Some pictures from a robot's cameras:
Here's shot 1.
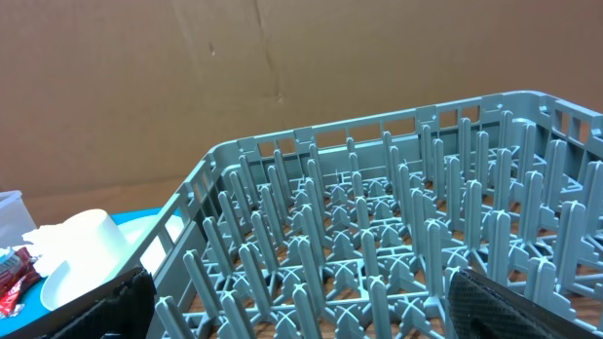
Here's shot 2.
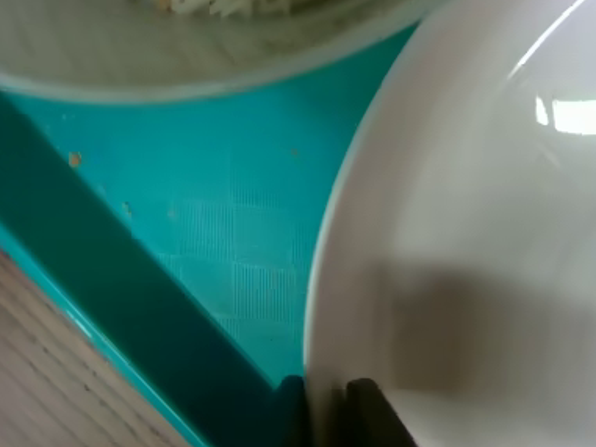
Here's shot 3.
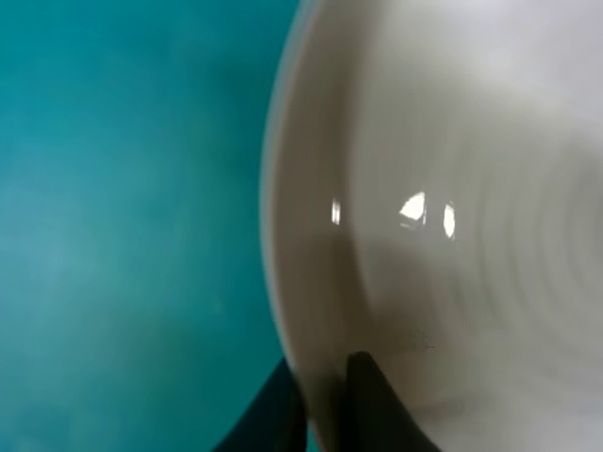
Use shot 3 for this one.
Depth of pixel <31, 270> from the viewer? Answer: Approx. 0.100 m.
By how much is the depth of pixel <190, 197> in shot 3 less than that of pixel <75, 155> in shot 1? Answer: 0.637 m.
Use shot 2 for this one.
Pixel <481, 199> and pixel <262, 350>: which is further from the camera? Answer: Pixel <262, 350>.
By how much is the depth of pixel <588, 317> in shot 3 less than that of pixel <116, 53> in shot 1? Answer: 0.512 m.
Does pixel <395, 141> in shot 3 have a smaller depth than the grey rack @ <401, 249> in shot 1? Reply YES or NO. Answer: YES.
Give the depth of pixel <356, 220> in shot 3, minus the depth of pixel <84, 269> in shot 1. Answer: -0.292 m.
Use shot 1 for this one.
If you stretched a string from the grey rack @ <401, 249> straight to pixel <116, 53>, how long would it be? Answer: Approx. 0.621 m.
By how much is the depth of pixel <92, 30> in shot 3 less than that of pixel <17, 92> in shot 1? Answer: 0.596 m.
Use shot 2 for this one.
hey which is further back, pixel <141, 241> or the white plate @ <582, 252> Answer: Pixel <141, 241>.
